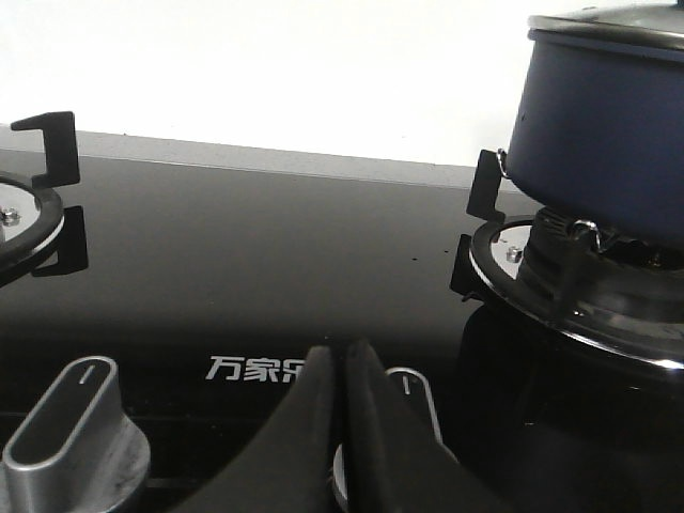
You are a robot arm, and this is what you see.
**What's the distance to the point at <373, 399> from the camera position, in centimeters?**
It's roughly 8.1 cm from the lens.

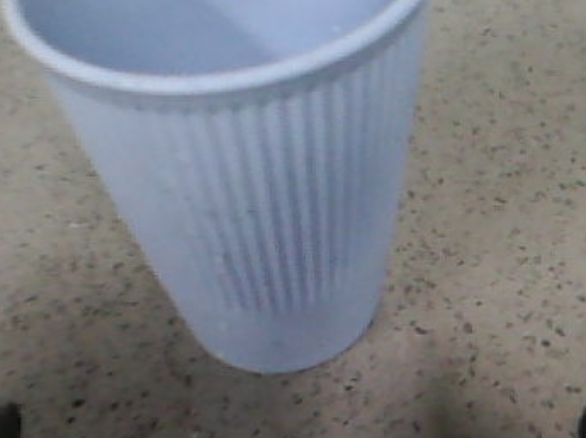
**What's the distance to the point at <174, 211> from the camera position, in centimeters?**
It's roughly 16.1 cm from the lens.

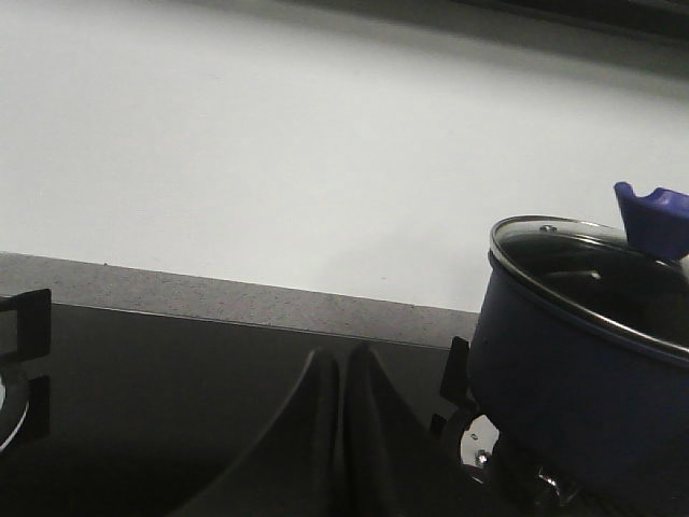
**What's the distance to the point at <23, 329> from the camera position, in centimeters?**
It's roughly 34.6 cm from the lens.

